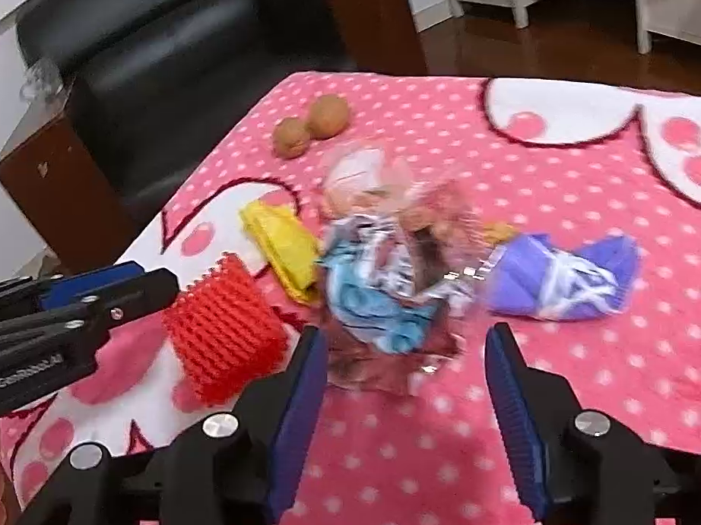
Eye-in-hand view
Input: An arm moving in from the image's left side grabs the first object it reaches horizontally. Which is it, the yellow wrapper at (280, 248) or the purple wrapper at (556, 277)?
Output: the yellow wrapper
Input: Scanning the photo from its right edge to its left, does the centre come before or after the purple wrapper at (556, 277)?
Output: after
